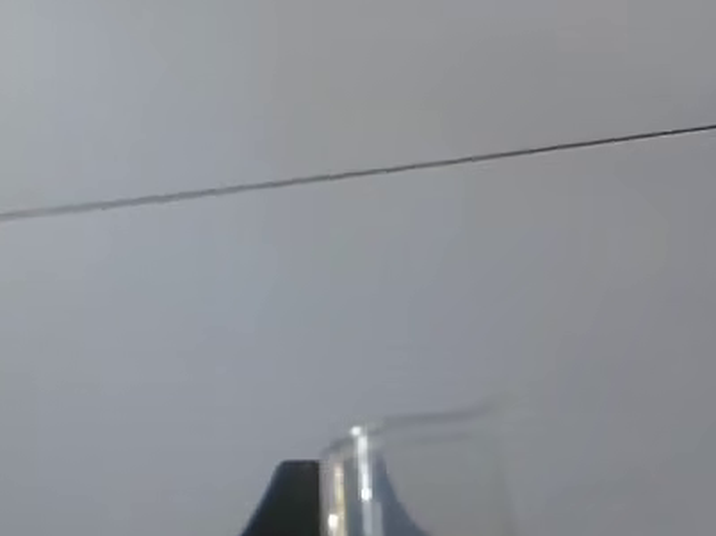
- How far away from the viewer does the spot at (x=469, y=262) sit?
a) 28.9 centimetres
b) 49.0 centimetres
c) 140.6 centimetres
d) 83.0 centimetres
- b) 49.0 centimetres
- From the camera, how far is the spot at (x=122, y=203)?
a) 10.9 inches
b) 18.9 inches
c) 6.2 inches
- b) 18.9 inches
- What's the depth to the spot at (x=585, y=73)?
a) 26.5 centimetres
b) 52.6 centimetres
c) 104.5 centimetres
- b) 52.6 centimetres
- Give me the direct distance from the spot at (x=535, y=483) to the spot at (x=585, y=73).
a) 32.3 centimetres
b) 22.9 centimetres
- b) 22.9 centimetres
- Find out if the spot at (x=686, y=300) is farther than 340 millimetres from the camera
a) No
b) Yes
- b) Yes
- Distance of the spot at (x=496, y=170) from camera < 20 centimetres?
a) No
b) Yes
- a) No
